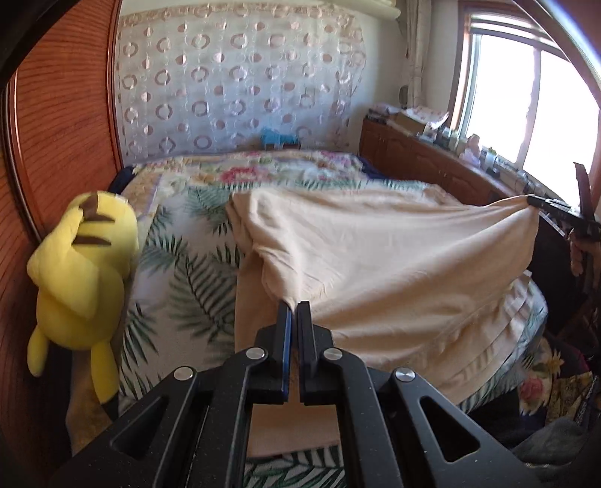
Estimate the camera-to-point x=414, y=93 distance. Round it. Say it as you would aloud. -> One hundred fifty-seven centimetres
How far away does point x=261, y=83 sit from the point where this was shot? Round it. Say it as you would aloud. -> One hundred fifty-five centimetres
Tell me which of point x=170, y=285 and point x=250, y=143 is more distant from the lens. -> Point x=250, y=143
